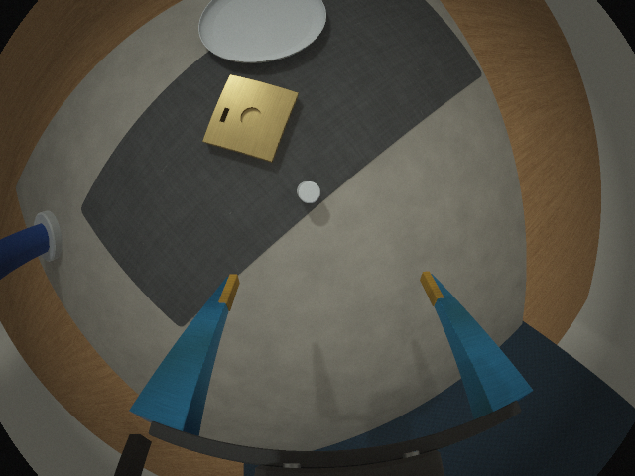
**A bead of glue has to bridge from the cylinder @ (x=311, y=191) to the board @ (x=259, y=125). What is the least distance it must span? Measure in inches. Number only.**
1.6

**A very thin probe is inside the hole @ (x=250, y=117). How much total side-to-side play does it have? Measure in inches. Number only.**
0.9

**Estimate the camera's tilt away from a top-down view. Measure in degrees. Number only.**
17

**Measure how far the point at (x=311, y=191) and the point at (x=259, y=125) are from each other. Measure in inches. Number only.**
3.7

